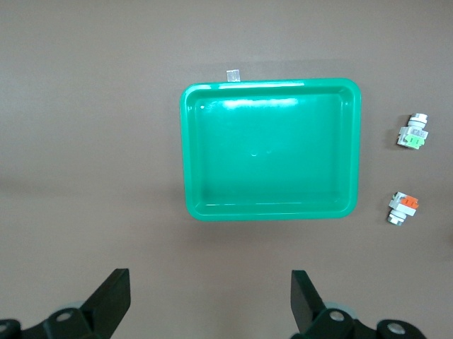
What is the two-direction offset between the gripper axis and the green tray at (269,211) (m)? Right by 0.091 m, down by 0.049 m.
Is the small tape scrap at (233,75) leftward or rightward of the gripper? Right.
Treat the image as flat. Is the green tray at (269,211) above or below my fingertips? Above.
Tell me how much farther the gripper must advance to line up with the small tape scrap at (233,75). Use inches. 14.8 in.
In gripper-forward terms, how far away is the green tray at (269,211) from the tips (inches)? 15.0 in.
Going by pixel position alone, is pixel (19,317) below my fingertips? Yes.
